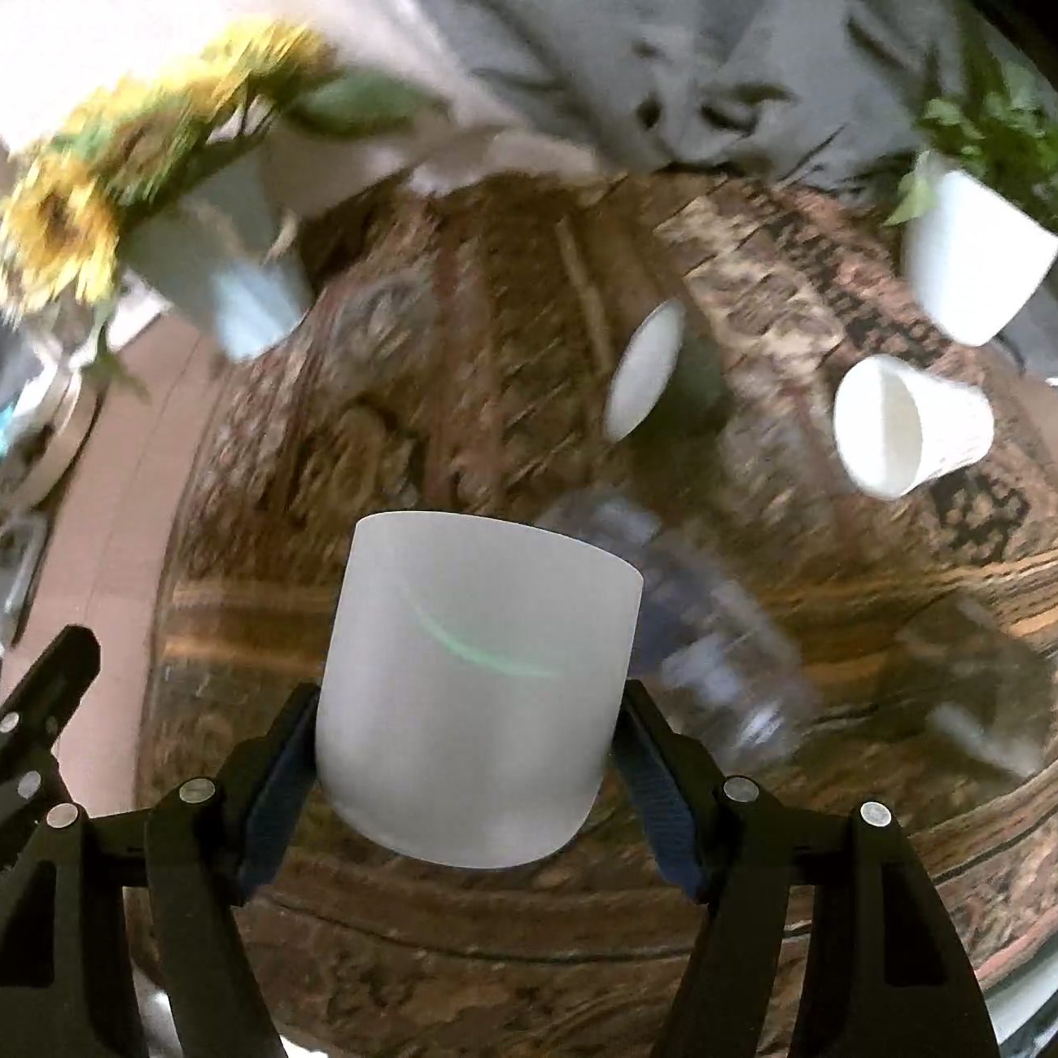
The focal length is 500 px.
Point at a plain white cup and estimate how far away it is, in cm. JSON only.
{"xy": [475, 670], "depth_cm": 8.5}
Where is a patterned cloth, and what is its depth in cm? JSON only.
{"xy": [448, 369], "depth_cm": 30.6}
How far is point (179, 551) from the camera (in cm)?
29.9
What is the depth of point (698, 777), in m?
0.078
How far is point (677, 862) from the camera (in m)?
0.069
